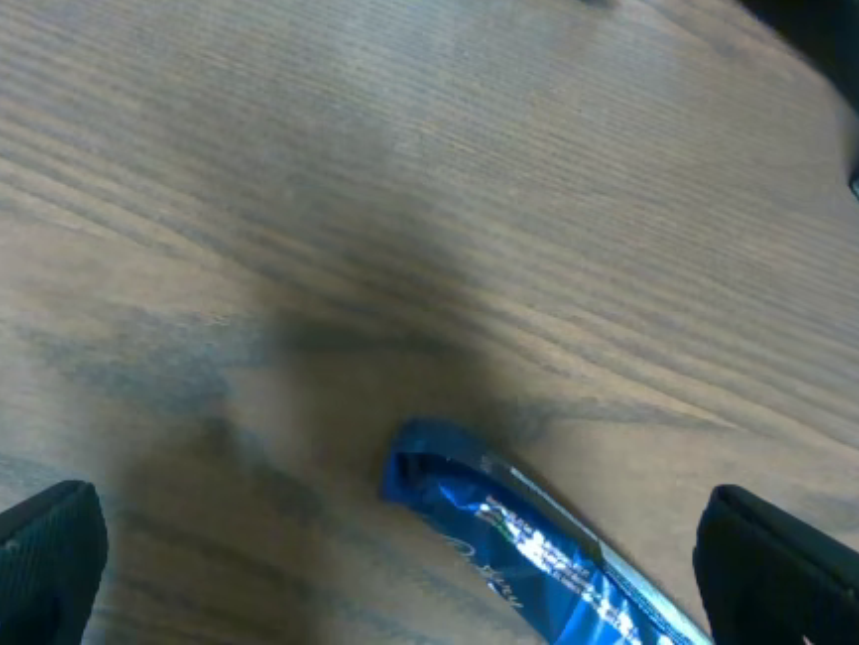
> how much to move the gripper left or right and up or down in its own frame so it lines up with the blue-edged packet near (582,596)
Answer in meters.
Right: 0.053 meters, down: 0.084 meters
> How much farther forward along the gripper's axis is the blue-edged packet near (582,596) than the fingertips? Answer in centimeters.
Roughly 5.3 centimeters
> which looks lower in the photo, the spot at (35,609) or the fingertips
The spot at (35,609)
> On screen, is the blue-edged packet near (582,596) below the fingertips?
Yes
